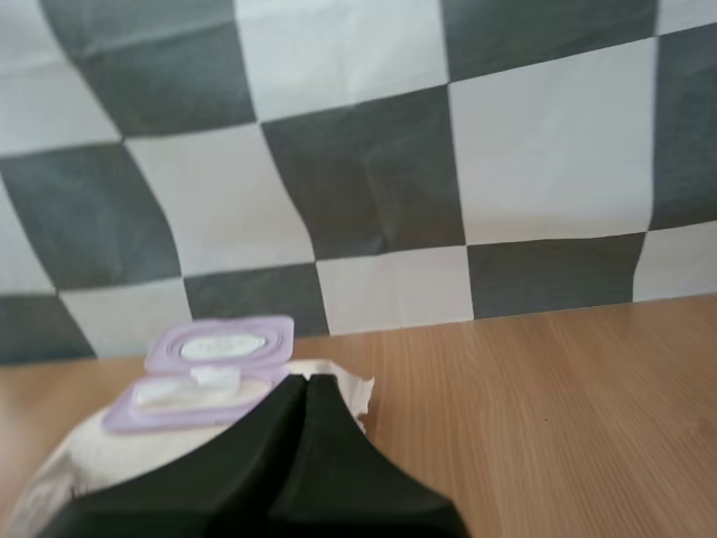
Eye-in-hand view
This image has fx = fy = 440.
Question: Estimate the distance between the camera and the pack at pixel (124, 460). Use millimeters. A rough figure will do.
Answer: The picture puts the pack at pixel (124, 460) at a depth of 253 mm.

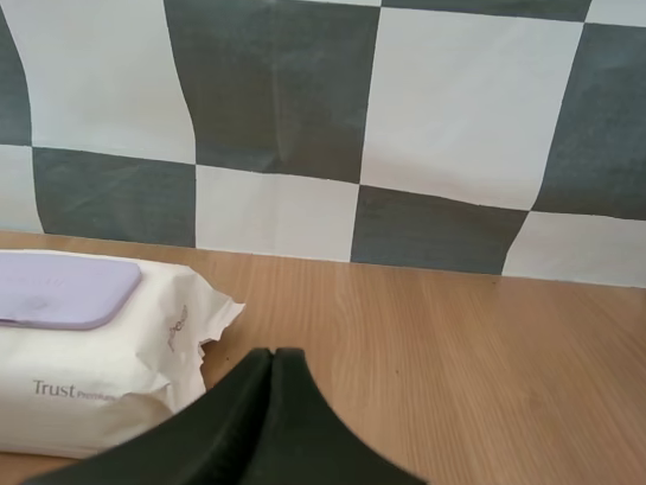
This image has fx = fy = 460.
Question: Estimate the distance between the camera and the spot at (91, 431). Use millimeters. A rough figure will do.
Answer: The picture puts the spot at (91, 431) at a depth of 234 mm.

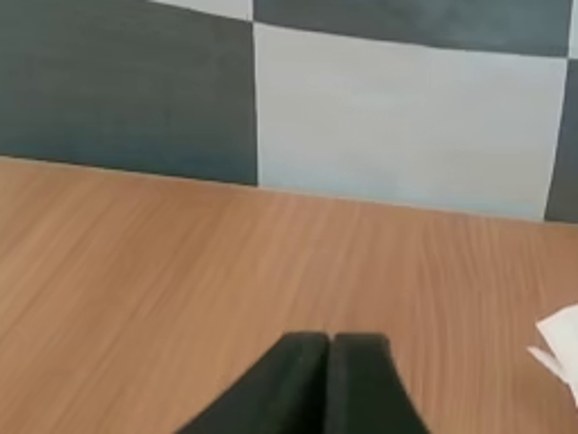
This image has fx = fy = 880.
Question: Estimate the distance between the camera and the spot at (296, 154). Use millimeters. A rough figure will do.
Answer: The picture puts the spot at (296, 154) at a depth of 471 mm.

